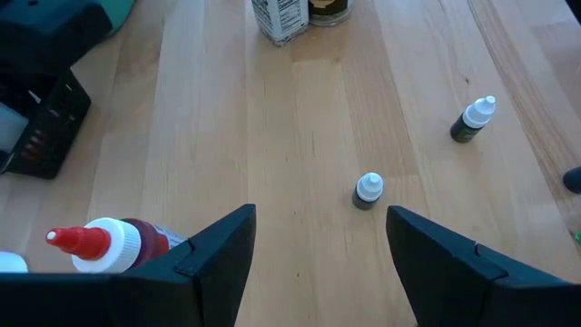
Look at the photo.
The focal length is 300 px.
The straight-line distance between the gripper tips and the ribbed white cap located at column 369, row 184 is 9.8 cm.
Measured left/right from the fingertips, the tiny white-capped bottle located at column 477, row 114 sits 12.5 cm to the right.
Taken left-right from the claw, the red-capped bottle located at column 110, row 245 is located 9.8 cm to the left.
The tool-frame vertical offset from the gripper line to the tiny white-capped bottle located at column 477, row 114 comes out to 1.8 cm up.
For the fingertips to be even with the red-capped bottle located at column 110, row 245, the arm must advance 2.2 cm.
Ignoring sideways offset, the tiny white-capped bottle located at column 477, row 114 is ahead of the fingertips along the tool axis by 11.9 cm.
